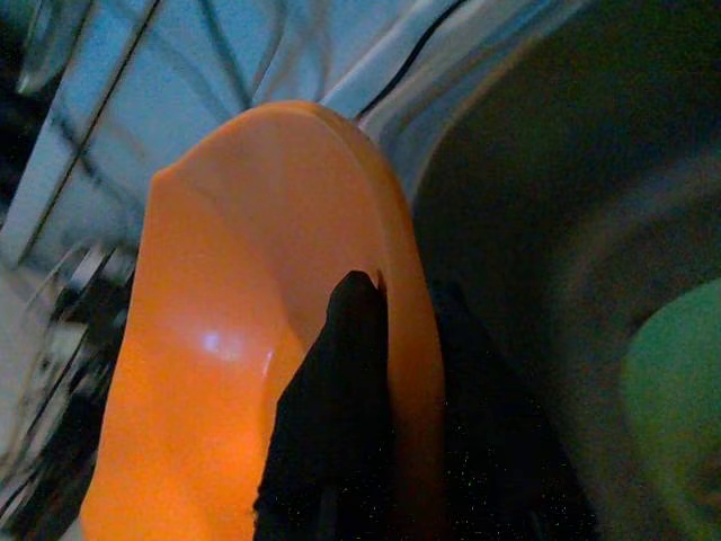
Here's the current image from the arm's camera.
Which would the camera see as farther away: the spot at x=411, y=315 or the spot at x=112, y=256? Return JSON. Answer: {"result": "spot at x=112, y=256"}
How far away does the bowl at x=227, y=339 sit from the point where this was shot? (in cm) Return JSON. Answer: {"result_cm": 20.7}
For the log: distance between the bowl at x=227, y=339 and the spot at x=620, y=249? (in cm) Return JSON. Answer: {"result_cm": 30.0}
How much more distant from the viewpoint is the spot at x=620, y=249 than the spot at x=121, y=409? (in cm) Return JSON. Answer: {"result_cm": 14.0}
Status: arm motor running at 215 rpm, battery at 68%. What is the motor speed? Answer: 215 rpm
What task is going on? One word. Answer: Grasping
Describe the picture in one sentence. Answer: Black gripper fingers pinch the rim of an orange, bowl-like container beside a dark basin with a rounded green object in it, with blurry clutter on the left.
